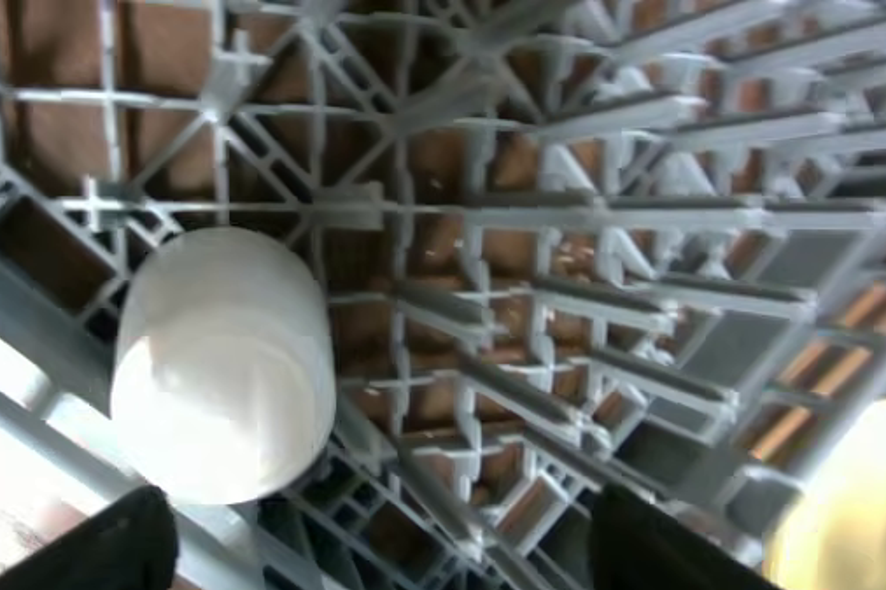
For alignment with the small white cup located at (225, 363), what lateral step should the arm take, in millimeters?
left: 37 mm
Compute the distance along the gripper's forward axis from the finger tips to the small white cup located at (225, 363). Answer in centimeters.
5.5 cm
